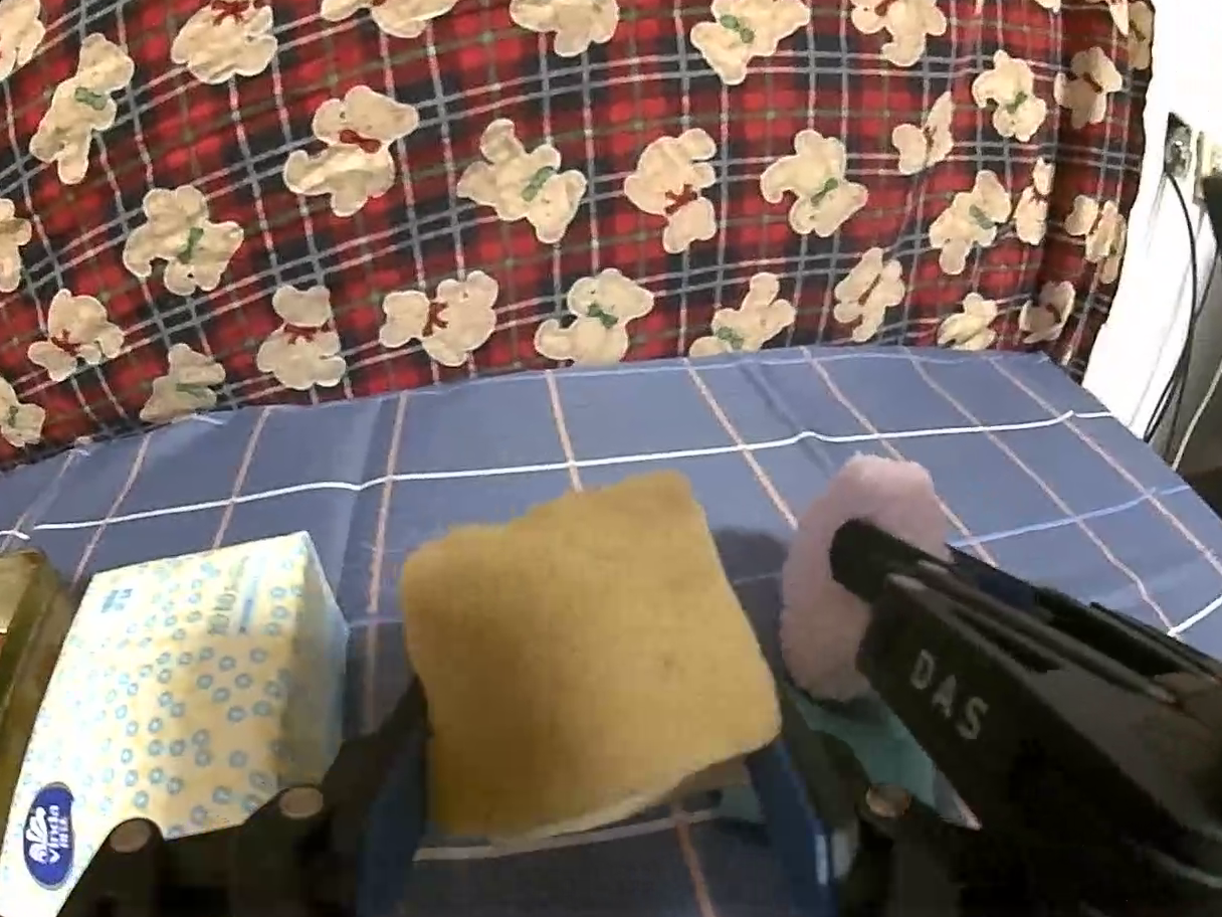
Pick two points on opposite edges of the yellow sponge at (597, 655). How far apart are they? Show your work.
Actual size ≈ 5.7 cm
Endpoints: (426, 710), (742, 609)
Size in the image = √((742 - 426)² + (710 - 609)²) = 332 px
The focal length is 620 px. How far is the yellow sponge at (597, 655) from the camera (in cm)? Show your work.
Depth = focal length · actual size / size in the image = 620 · 5.7 / 332 = 10.6 cm
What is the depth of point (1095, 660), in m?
0.07
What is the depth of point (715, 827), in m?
0.16
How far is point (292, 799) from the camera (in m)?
0.07
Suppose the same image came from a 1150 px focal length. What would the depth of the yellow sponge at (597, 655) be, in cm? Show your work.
Depth = focal length · actual size / size in the image = 1150 · 5.7 / 332 = 19.7 cm
